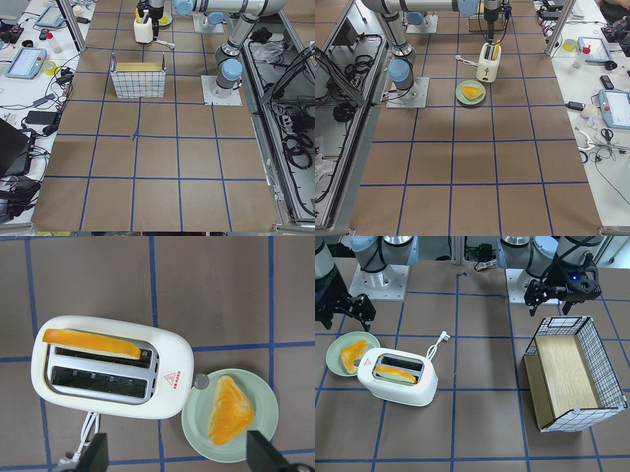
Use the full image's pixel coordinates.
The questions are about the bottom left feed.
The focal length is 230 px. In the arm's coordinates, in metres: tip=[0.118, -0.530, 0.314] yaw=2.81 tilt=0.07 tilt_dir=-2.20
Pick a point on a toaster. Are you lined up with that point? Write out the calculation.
Toaster: pixel (113, 366)
Going straight down, the gripper lands at: (165, 391)
Gap right in the picture ≈ -0.071 m
Gap up in the picture ≈ 0.036 m
Picture right, in the arm's axes = (cos(yaw), sin(yaw)) = (cos(2.81), sin(2.81)) = (-0.946, 0.326)
Picture up, in the arm's axes = (-sin(yaw), cos(yaw)) = (-0.326, -0.946)
Move = gap right × picture right + gap up × picture up = -0.071 × (-0.946, 0.326) + 0.036 × (-0.326, -0.946) = (0.055, -0.057) m
Target = tip + move = (0.118, -0.530) + (0.055, -0.057) = (0.173, -0.587) m
Distance to move = √(0.055² + (-0.057)²) = 0.079 m
Lined up (within 0.02 m)? 0.079 ≥ 0.02, so no
